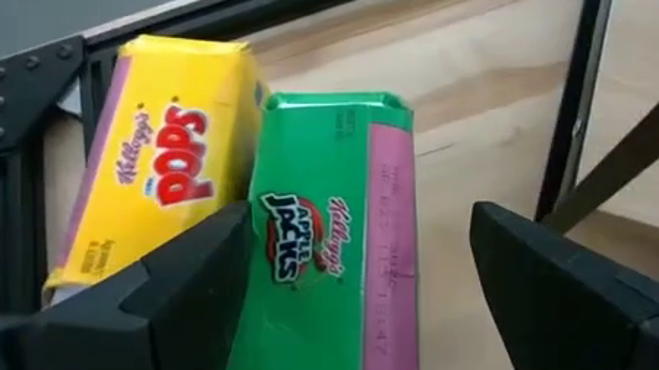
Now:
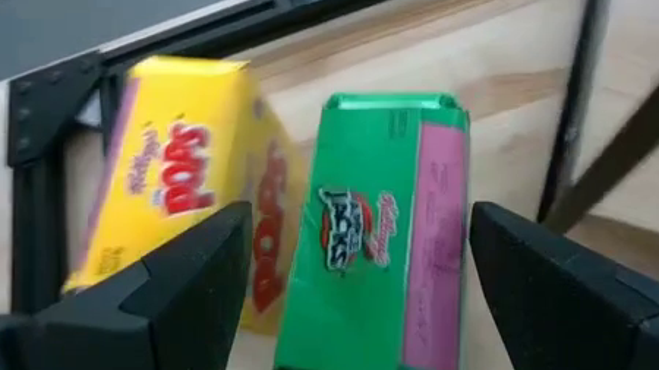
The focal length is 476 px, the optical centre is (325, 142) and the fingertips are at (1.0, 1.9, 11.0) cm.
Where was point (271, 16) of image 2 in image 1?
[265, 3]
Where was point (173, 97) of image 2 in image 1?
[167, 78]
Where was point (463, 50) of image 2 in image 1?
[461, 43]
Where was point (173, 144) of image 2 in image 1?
[167, 128]
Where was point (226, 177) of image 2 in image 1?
[225, 165]
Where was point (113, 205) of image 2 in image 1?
[100, 195]
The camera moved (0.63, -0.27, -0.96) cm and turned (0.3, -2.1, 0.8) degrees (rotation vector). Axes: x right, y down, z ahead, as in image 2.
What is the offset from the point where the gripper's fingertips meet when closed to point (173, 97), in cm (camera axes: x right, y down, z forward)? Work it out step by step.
In image 1: (167, 78)
Lens distortion: small
Without the rotation = (167, 78) rotated by (-0.3, 2.1, -0.8) degrees = (185, 83)
Disparity in y = 83 - 97 = -14 px
Pixels from centre = 83 - 142 = -59 px
Depth = (focal length * move down - pixels from centre * move ahead) / disparity = (476 * (-0.27) - (-59) * (-0.96)) / (-14) = (-128.52 - 56.64) / (-14) = -185.16 / (-14) = 13.2 cm
Right of the camera = (x - centre x) * depth / focal length = (173 - 325) * 13.2 / 476 = -4.2 cm
Down from the camera = (y - centre y) * depth / focal length = (97 - 142) * 13.2 / 476 = -1.2 cm
Offset = (right, down, depth) - fingertips = (-4.2, -1.2, 13.2) - (1.0, 1.9, 11.0) = (-5.2, -3.1, 2.2) cm
Between the fingers? no
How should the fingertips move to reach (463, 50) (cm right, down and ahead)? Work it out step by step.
In image 1: (461, 43)
Lens distortion: small
Without the rotation = (461, 43) rotated by (-0.3, 2.1, -0.8) degrees = (479, 42)
Disparity in x = 479 - 463 = 16 px
Pixels from centre = 479 - 325 = 154 px
Depth = (focal length * move right - pixels from centre * move ahead) / disparity = (476 * 0.63 - 154 * (-0.96)) / 16 = (299.88 - (-147.84)) / 16 = 447.72 / 16 = 28.0 cm
Right of the camera = (x - centre x) * depth / focal length = (463 - 325) * 28.0 / 476 = 8.1 cm
Down from the camera = (y - centre y) * depth / focal length = (50 - 142) * 28.0 / 476 = -5.4 cm
Offset = (right, down, depth) - fingertips = (8.1, -5.4, 28.0) - (1.0, 1.9, 11.0) = (7.1, -7.3, 17.0) cm
Between the fingers? no
